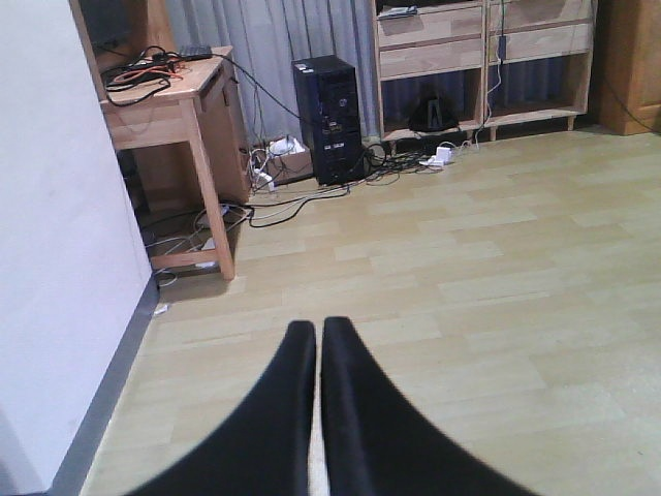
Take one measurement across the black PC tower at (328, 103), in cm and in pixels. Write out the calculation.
Real size ≈ 71.7 cm
Endpoints: (321, 55), (340, 183)
Apparent size = √((340 - 321)² + (183 - 55)²) = 129 px
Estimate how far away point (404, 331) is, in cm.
156.2
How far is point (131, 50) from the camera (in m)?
2.536
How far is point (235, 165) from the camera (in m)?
2.569
